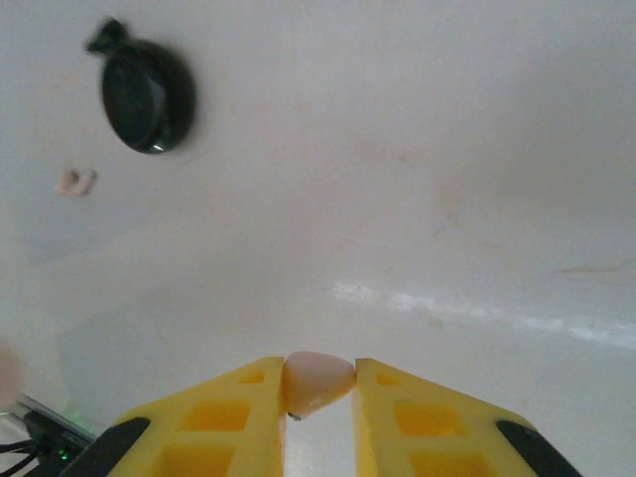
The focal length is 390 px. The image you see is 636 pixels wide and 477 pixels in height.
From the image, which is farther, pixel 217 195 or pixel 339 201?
pixel 217 195

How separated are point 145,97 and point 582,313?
0.603 feet

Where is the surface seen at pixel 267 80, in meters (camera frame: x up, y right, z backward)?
(0.063, -0.019, -0.155)

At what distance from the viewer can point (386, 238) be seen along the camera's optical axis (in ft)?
0.495

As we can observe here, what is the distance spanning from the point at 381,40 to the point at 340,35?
15 millimetres

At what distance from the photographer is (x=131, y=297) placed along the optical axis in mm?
254

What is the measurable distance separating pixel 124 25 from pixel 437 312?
19.2 cm

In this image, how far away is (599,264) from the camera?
11.8 cm

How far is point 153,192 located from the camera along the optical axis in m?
0.211

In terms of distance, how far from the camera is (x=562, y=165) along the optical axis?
0.376 ft

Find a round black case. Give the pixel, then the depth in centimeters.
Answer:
(147,93), 16.4 centimeters

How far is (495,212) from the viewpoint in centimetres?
12.8

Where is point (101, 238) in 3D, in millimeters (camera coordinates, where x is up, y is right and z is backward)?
(0, -139, -251)

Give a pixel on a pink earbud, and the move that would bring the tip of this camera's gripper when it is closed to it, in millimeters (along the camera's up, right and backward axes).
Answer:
[318, 383], offset (4, -1, 14)

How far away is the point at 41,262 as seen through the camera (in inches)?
12.04

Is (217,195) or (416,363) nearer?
(416,363)

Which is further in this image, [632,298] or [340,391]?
[632,298]

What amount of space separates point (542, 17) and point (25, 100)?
285 mm

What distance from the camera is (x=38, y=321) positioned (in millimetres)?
345
